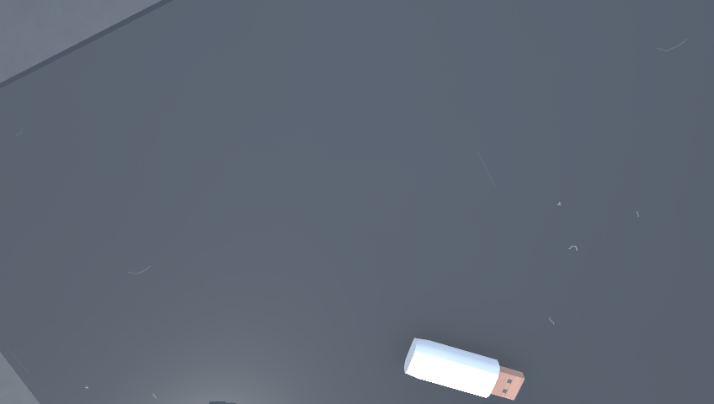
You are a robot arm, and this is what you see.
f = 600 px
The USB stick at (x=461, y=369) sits 9.8 inches from the camera.
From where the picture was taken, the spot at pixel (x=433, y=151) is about 8.9 inches away.
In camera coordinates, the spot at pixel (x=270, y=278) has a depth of 9.8 inches.
